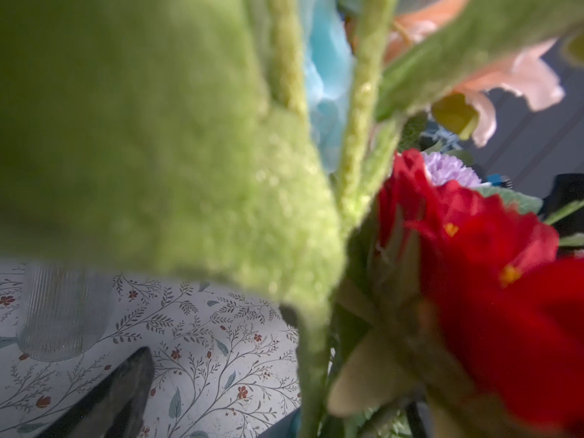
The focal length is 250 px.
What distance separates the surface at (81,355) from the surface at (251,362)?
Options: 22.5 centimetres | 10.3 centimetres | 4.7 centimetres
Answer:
22.5 centimetres
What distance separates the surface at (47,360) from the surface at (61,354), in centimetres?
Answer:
1.2 centimetres
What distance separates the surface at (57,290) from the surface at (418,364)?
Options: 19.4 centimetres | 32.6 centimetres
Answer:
32.6 centimetres
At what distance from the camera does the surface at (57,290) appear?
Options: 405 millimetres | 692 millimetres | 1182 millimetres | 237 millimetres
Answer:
237 millimetres
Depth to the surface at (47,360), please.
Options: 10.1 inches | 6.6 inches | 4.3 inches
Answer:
10.1 inches
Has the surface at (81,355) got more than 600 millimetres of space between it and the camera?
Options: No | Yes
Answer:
No
